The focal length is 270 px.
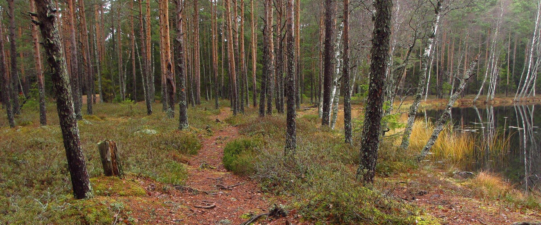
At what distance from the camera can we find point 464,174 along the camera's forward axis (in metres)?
8.62

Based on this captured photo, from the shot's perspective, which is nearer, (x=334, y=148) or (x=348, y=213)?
(x=348, y=213)

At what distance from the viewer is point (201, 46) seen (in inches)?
1352

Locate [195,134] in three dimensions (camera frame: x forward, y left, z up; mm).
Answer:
(12516, 3432, -998)

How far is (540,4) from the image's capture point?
2981cm

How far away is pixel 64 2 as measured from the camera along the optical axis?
18.0m

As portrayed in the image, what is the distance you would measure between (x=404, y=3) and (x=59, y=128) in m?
19.5

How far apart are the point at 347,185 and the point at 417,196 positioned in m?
2.46

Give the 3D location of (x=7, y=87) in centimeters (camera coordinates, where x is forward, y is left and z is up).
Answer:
(1416, 1361, 132)

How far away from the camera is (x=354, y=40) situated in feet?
61.7

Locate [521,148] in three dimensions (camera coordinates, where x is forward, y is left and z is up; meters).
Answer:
(12.61, -11.55, -1.68)

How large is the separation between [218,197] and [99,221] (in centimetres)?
252

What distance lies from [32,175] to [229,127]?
10.5m

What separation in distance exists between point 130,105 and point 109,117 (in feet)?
14.2

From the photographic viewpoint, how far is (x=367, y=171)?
558 cm

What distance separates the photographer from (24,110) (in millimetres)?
19469

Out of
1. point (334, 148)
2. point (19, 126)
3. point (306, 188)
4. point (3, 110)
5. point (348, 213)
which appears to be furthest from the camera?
point (3, 110)

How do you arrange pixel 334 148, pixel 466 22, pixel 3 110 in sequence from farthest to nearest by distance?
1. pixel 466 22
2. pixel 3 110
3. pixel 334 148

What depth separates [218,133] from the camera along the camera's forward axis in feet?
45.4

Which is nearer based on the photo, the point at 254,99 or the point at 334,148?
the point at 334,148

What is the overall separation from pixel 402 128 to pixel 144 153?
1336cm

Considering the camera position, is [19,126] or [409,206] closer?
[409,206]

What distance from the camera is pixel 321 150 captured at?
7.67m
